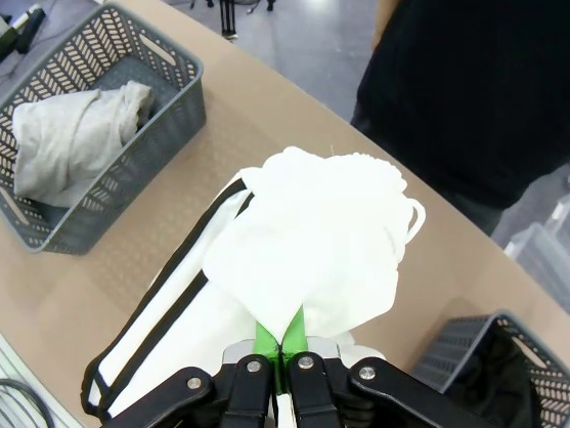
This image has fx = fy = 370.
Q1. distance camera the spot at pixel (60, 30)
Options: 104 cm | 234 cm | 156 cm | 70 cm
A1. 156 cm

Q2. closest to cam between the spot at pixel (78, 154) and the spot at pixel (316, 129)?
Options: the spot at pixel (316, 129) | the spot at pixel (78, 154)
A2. the spot at pixel (78, 154)

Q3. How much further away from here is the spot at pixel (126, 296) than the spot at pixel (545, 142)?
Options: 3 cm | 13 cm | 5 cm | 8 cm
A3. 8 cm

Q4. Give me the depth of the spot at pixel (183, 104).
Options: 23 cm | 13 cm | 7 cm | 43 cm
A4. 43 cm

